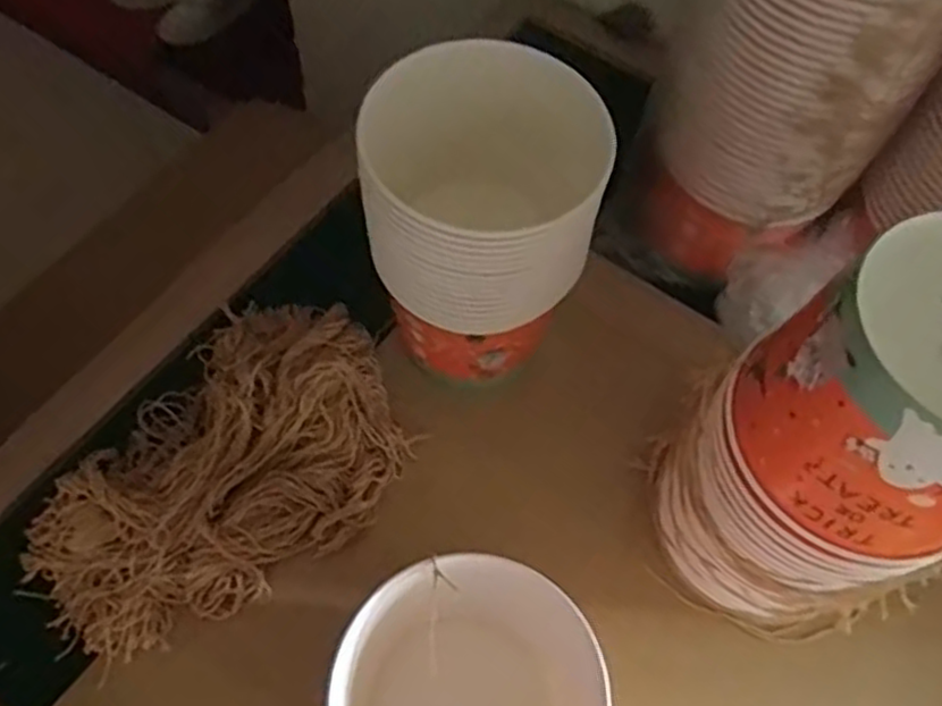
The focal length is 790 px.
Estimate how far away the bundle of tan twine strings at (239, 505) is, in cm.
62.4
